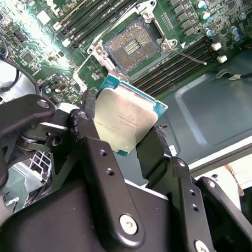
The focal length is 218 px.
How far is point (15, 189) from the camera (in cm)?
32.8
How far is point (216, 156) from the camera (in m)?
0.197
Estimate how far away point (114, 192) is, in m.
0.071
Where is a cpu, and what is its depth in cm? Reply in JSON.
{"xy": [127, 121], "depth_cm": 14.5}
